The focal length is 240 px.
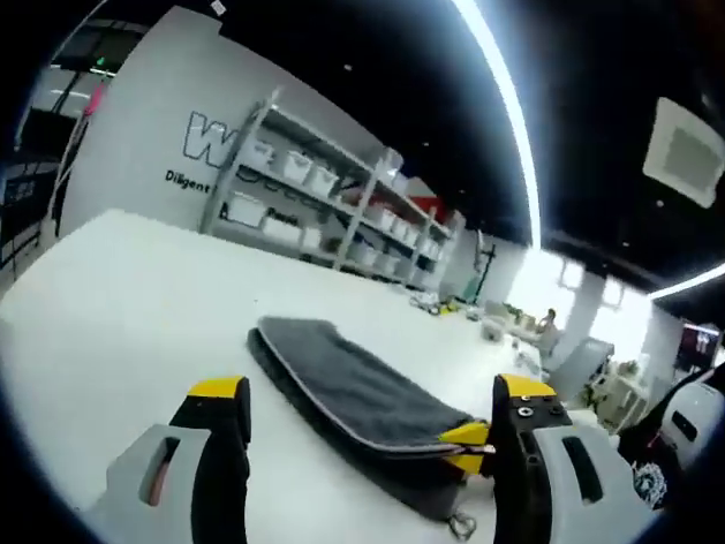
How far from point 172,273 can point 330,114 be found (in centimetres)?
310.2

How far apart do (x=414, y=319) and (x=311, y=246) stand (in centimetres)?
210.0

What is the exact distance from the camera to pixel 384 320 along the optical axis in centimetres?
75.7

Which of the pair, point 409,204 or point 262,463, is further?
point 409,204

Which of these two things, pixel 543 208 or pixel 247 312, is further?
pixel 543 208

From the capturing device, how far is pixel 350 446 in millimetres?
202

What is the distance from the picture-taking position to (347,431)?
0.626 feet

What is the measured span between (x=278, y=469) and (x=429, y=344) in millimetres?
607

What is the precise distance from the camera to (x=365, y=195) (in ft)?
8.902

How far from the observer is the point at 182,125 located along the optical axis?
156.4cm

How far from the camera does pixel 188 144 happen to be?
170.6 cm

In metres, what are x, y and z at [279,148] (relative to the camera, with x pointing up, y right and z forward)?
(1.393, -0.943, 2.391)

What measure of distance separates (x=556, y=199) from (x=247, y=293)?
178.16 inches

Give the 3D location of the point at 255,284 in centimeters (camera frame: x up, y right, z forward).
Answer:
(-3.1, -27.1, 57.6)

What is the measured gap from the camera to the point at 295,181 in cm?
209.1

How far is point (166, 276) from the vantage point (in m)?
0.361

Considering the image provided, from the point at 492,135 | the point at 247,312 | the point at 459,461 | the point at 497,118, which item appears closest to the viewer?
the point at 459,461

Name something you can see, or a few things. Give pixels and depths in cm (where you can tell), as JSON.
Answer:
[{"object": "bright ceiling light strip", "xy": [510, 98], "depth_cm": 136.2}, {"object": "towel", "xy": [359, 400], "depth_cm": 24.8}, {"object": "broad white tabletop", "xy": [122, 295]}, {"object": "white lettered wall", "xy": [170, 122]}]
